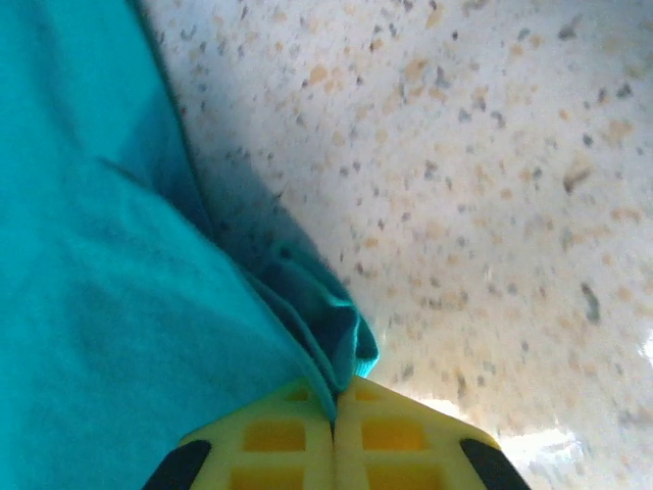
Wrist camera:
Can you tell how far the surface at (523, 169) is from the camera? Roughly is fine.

8 centimeters

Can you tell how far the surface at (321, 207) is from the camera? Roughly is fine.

10 centimeters

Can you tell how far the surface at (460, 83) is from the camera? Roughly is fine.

8 centimeters

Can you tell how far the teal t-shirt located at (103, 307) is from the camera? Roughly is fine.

13 centimeters

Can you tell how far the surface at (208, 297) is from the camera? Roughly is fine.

11 centimeters

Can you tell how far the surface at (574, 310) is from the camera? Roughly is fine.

8 centimeters

